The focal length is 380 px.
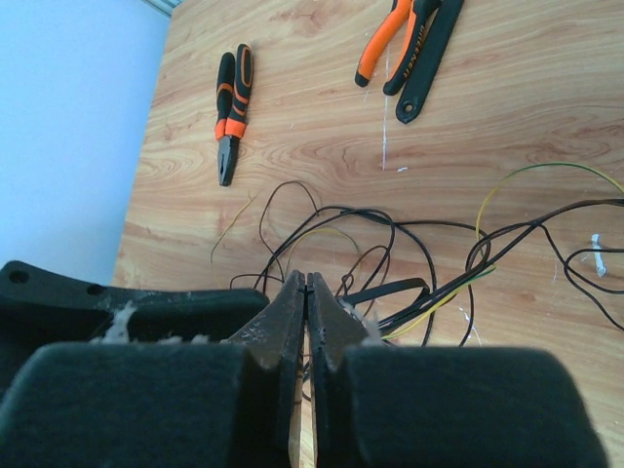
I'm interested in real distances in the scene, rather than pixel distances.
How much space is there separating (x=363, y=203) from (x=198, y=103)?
1.264 feet

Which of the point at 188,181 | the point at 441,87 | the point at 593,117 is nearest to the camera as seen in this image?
the point at 593,117

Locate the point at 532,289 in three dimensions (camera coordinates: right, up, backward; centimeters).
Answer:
(14.8, -3.8, -25.0)

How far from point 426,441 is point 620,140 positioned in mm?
284

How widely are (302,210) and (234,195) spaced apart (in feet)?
0.423

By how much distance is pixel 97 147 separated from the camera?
71.2cm

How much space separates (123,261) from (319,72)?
50.0cm

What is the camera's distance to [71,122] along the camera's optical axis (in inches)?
26.77

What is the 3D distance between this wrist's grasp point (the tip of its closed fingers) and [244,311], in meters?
0.038

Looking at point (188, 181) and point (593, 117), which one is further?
point (188, 181)

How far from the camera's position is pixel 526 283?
0.253 m

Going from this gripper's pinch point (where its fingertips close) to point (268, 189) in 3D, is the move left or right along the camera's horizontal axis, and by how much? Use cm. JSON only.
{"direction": "left", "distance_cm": 4.2}

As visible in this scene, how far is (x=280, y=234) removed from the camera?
0.423m

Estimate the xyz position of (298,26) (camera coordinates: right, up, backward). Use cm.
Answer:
(-1.3, 25.6, -47.1)

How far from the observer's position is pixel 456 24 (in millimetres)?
323

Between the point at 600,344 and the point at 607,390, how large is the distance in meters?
0.025

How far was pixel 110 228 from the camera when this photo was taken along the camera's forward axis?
0.740 metres

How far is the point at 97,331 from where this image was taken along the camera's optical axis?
172mm

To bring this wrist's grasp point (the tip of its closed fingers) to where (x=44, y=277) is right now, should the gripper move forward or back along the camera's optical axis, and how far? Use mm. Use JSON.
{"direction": "forward", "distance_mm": 24}

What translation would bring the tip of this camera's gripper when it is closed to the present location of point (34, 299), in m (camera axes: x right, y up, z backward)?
(-0.112, -0.010, -0.013)

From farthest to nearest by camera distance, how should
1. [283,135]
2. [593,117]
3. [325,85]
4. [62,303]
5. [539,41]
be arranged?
[283,135], [325,85], [539,41], [593,117], [62,303]

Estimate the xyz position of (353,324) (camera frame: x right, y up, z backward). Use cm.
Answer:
(1.1, -2.3, -9.3)

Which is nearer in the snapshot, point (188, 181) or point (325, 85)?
point (325, 85)

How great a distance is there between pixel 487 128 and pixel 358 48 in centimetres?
17.7

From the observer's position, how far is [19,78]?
62.4 cm

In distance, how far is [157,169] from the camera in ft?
2.194

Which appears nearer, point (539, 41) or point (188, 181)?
point (539, 41)
